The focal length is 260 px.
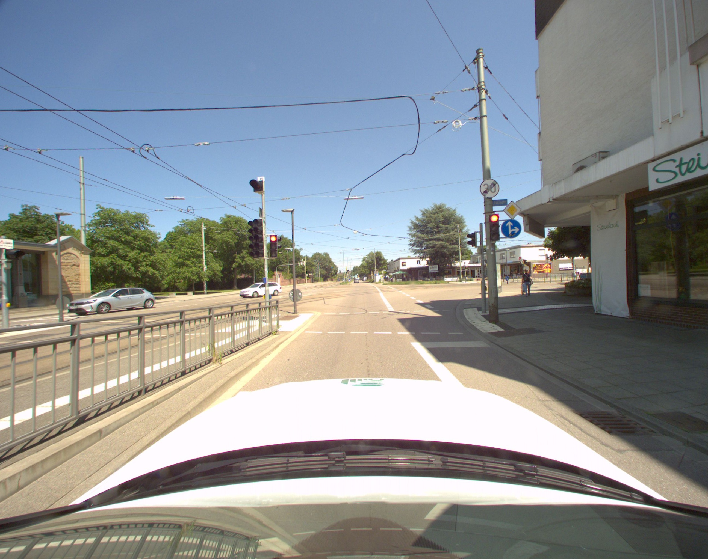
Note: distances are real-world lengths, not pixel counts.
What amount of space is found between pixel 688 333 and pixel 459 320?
4.96m

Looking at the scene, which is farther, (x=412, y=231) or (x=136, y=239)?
(x=412, y=231)

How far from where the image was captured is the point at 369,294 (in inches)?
954

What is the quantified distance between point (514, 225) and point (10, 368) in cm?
1235

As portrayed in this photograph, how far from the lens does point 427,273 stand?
68.7 metres

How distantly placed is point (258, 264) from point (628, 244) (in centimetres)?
5084

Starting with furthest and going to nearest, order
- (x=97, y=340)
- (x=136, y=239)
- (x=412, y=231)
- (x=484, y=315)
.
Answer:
(x=412, y=231), (x=136, y=239), (x=484, y=315), (x=97, y=340)

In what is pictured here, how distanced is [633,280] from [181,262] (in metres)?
44.1

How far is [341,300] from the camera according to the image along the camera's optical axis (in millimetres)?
18698

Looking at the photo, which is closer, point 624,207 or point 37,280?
point 624,207

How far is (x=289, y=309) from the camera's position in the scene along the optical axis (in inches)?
542

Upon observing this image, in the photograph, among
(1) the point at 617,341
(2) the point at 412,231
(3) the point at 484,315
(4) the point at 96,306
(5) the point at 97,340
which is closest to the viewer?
(5) the point at 97,340

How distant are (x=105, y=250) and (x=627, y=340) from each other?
35.3 meters

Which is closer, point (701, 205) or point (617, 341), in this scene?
point (617, 341)

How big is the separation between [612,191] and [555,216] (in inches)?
104

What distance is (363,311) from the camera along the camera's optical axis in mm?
12157

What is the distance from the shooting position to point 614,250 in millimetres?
7281

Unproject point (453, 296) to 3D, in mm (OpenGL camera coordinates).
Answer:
(6715, -1318, -18909)

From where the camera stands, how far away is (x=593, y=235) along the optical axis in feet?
25.8

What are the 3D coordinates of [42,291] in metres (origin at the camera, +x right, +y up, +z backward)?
(-22.41, -0.97, -18.75)

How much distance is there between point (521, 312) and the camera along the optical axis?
9.41 metres

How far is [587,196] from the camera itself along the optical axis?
7177 mm

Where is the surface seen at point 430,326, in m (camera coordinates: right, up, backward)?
(2.27, -1.51, -8.37)
